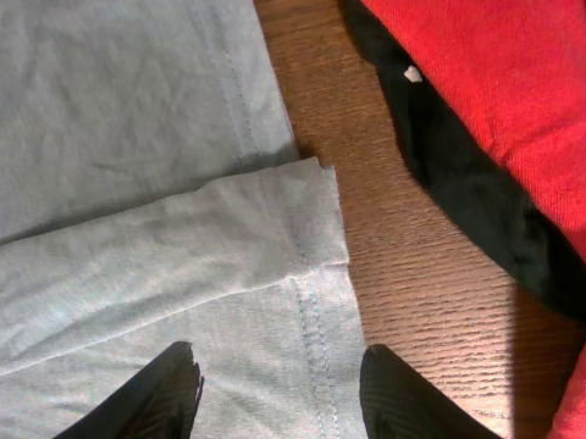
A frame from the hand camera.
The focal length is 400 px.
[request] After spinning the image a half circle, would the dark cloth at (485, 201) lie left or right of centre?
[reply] left
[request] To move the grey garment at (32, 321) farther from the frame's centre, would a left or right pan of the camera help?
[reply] right
